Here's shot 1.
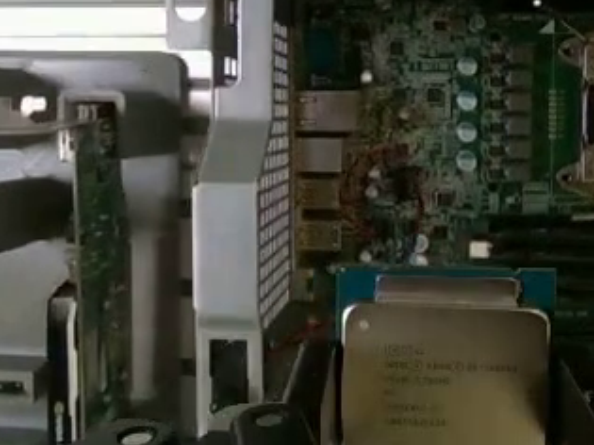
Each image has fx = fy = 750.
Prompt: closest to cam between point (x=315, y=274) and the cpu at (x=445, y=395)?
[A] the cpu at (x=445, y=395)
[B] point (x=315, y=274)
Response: [A] the cpu at (x=445, y=395)

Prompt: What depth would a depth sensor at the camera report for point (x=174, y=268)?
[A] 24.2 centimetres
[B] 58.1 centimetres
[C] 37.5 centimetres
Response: [C] 37.5 centimetres

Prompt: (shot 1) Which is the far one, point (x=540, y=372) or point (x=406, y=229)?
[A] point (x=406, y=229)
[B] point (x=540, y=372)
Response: [A] point (x=406, y=229)

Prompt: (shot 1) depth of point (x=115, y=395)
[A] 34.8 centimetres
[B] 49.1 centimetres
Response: [A] 34.8 centimetres

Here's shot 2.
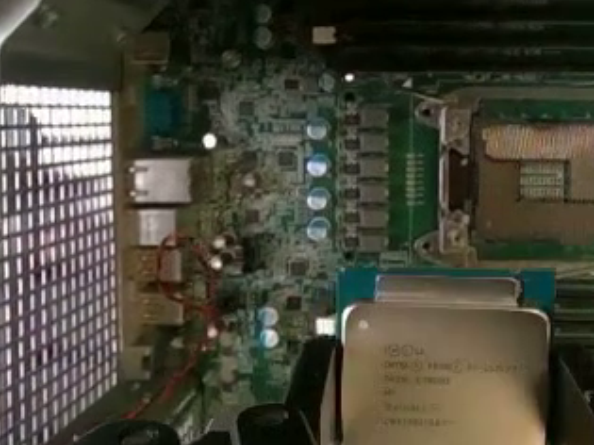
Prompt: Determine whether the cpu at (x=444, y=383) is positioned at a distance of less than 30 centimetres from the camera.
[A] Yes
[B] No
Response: [A] Yes

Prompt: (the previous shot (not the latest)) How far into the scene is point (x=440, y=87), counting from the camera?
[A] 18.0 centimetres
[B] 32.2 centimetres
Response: [B] 32.2 centimetres

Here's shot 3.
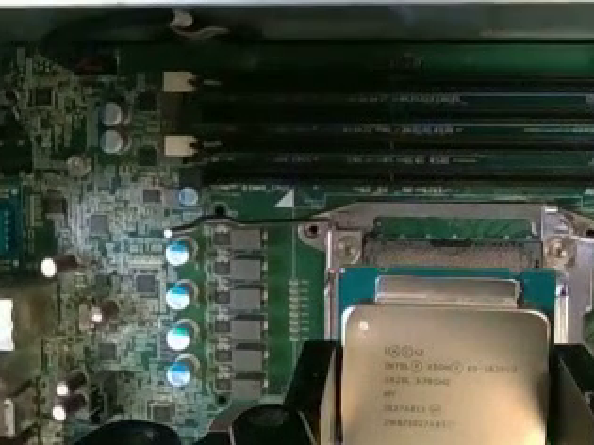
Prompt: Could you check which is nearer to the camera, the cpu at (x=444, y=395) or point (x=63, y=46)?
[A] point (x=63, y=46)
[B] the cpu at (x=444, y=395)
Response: [B] the cpu at (x=444, y=395)

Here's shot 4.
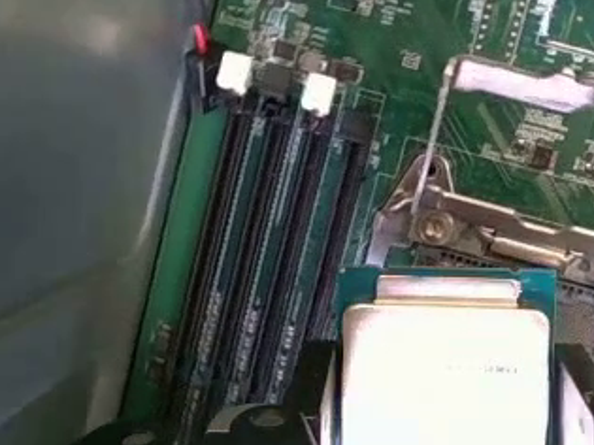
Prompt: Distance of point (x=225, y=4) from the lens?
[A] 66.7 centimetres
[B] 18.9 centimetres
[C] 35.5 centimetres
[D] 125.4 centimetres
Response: [B] 18.9 centimetres

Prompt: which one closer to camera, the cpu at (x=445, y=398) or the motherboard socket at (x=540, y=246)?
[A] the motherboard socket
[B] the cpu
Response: [B] the cpu

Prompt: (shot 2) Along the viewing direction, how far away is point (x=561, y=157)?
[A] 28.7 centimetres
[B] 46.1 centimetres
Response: [A] 28.7 centimetres

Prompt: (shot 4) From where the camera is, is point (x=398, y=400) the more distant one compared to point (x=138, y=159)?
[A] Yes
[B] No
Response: [B] No

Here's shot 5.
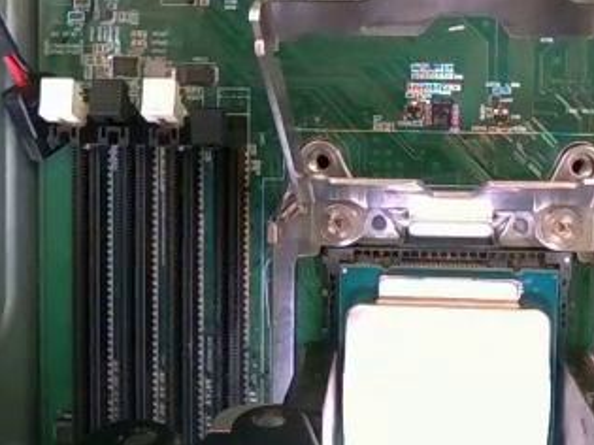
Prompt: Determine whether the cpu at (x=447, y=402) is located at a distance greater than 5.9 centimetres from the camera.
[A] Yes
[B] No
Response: [A] Yes

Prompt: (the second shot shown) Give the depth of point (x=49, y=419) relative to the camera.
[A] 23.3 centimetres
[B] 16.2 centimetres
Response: [A] 23.3 centimetres

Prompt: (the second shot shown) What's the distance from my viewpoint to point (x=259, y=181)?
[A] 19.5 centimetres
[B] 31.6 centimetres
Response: [B] 31.6 centimetres

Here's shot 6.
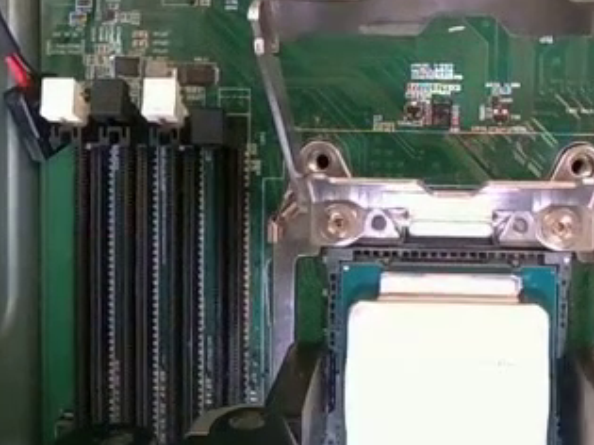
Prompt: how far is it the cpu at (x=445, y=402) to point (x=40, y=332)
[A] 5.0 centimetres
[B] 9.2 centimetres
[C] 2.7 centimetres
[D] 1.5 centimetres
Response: [B] 9.2 centimetres

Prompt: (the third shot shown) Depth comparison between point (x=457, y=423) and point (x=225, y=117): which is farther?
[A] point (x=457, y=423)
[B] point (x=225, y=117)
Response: [B] point (x=225, y=117)

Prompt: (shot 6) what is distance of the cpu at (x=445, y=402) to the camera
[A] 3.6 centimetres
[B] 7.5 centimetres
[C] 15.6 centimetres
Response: [C] 15.6 centimetres

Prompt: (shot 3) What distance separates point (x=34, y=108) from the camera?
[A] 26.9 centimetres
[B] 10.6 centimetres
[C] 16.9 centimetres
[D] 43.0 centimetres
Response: [A] 26.9 centimetres

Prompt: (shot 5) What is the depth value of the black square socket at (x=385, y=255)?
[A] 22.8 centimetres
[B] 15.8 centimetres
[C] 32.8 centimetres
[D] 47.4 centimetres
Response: [B] 15.8 centimetres

